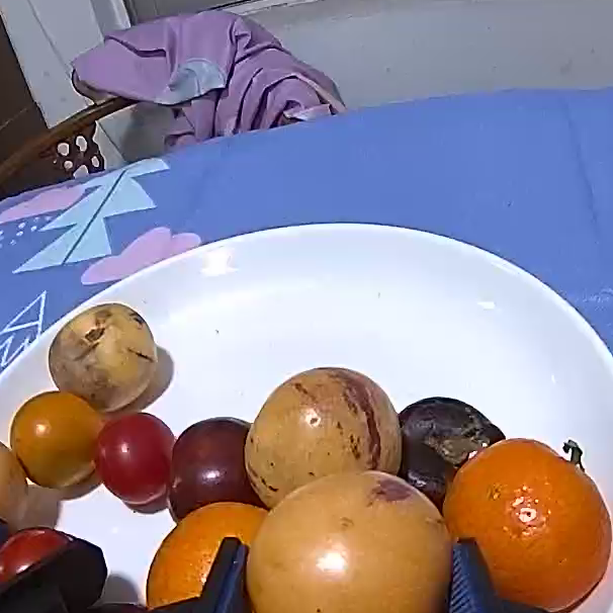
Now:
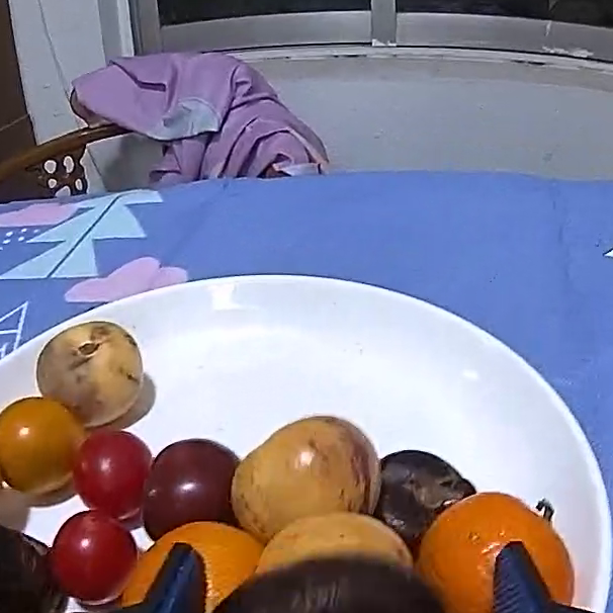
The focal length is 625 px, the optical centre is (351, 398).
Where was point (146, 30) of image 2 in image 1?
[138, 0]
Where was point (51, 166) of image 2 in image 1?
[64, 148]
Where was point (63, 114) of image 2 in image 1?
[68, 96]
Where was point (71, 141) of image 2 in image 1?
[80, 120]
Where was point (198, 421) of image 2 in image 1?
[219, 395]
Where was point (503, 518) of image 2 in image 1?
[527, 469]
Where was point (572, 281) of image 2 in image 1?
[594, 194]
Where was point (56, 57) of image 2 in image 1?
[51, 41]
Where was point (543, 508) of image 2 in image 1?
[571, 450]
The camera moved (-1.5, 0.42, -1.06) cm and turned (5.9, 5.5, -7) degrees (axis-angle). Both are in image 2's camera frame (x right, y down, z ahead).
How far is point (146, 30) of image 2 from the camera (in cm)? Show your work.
Match in image 1: (138, 0)
Lens distortion: too large to triangulate
Depth ≈ 118.9 cm
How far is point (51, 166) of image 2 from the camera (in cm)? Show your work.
Match in image 1: (64, 148)
Lens distortion: too large to triangulate
Depth ≈ 97.1 cm
